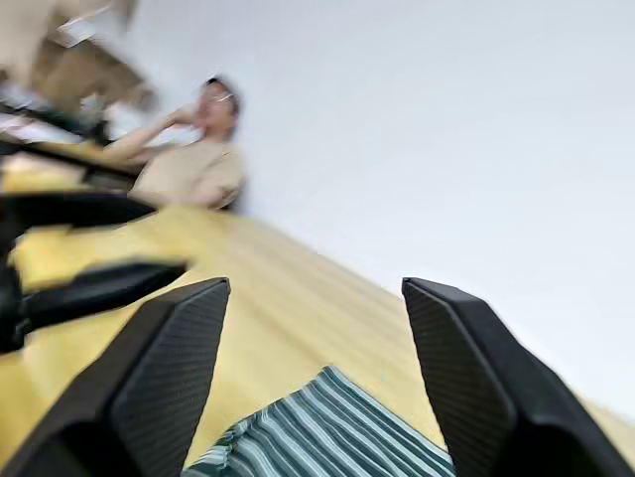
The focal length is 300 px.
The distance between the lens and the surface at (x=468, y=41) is 66.7 cm.
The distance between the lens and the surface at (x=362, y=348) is 48.5 cm.
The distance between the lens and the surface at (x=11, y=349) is 13.6 cm.
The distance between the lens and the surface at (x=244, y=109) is 104.9 cm.
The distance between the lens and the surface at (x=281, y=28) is 94.9 cm.
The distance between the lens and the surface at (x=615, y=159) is 53.7 cm.
